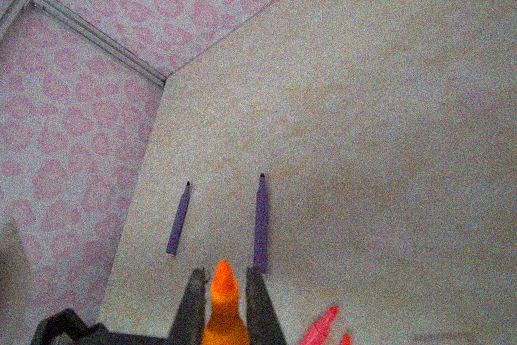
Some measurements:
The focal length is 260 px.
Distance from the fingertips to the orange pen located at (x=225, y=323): 1 in.
